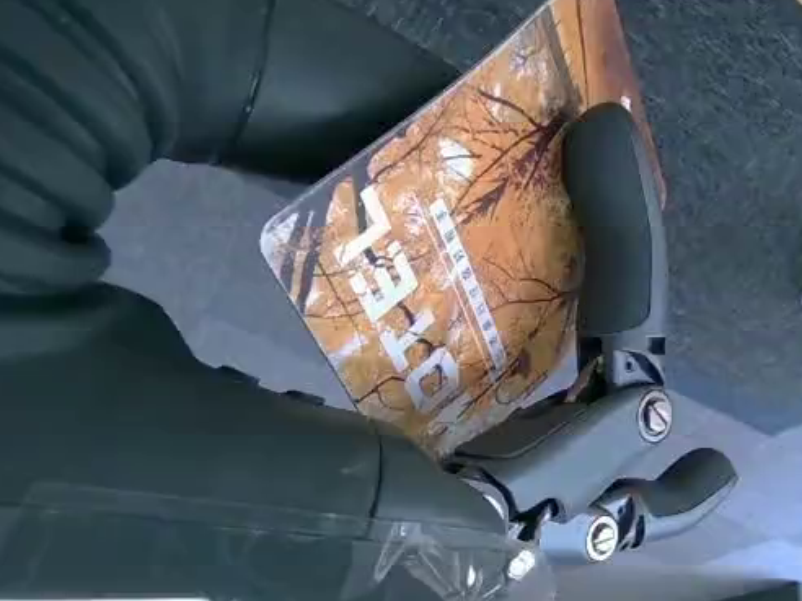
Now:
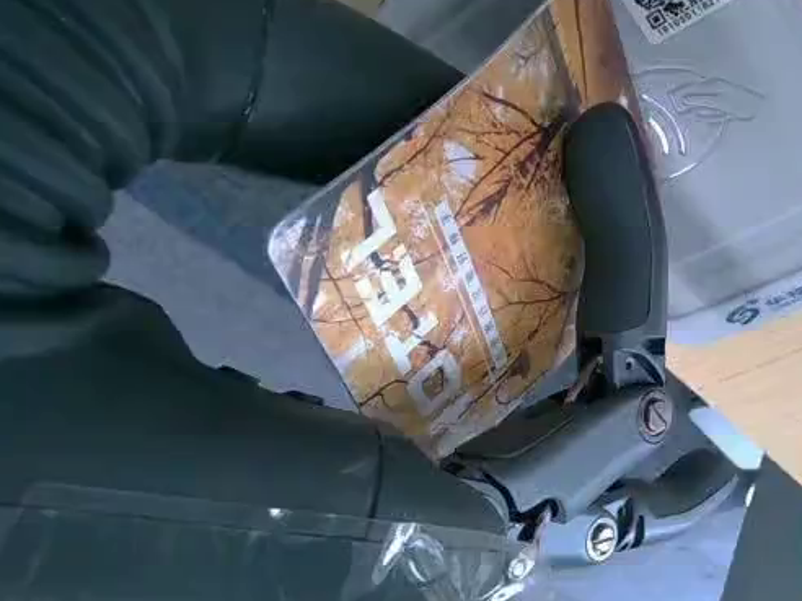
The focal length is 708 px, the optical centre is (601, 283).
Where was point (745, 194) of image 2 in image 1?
out of view
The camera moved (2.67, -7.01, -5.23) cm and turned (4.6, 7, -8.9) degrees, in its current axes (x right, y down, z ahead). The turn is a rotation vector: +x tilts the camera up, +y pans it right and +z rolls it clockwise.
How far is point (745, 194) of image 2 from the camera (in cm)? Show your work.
In image 1: out of view, so can't triangulate
Depth by eye ≈ 17.0 cm
